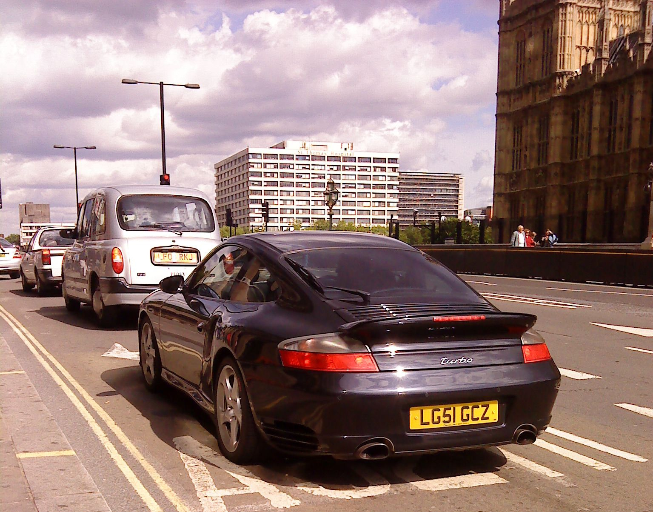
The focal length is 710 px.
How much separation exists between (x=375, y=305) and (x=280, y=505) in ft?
3.95

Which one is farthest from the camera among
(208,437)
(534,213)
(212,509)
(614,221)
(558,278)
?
(534,213)

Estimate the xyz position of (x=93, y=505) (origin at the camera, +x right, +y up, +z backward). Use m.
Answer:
(-1.21, -1.29, -3.71)

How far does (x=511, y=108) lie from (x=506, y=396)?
71.8 metres

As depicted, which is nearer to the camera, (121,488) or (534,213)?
(121,488)

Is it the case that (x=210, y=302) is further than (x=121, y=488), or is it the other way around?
(x=210, y=302)

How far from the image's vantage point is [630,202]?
52.7 meters

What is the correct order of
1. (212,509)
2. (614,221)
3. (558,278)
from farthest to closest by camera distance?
(614,221), (558,278), (212,509)

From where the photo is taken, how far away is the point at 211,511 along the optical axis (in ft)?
11.8

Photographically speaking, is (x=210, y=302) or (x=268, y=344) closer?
(x=268, y=344)

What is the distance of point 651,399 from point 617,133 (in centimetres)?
5392

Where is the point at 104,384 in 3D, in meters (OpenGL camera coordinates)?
(-2.13, -1.23, -6.85)

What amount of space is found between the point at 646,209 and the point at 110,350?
4814 centimetres

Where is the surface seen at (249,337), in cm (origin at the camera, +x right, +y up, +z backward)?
(-45, -48, -419)

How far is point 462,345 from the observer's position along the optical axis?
388cm

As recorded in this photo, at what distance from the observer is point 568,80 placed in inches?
2474

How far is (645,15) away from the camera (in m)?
53.5

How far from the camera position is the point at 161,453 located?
464cm

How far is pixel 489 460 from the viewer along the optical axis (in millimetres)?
4465

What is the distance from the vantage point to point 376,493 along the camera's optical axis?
3.88 m

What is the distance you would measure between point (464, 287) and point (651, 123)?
2076 inches

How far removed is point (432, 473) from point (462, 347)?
0.86m

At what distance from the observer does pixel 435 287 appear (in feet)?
15.2
